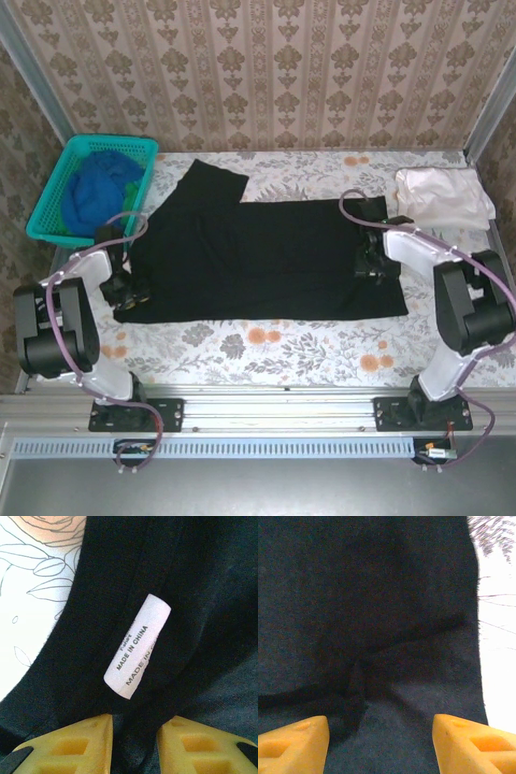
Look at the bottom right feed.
[request] How far is the black t-shirt located at (339,596) from my fingertips? Give it in inches.
[reply] approx. 2.5 inches
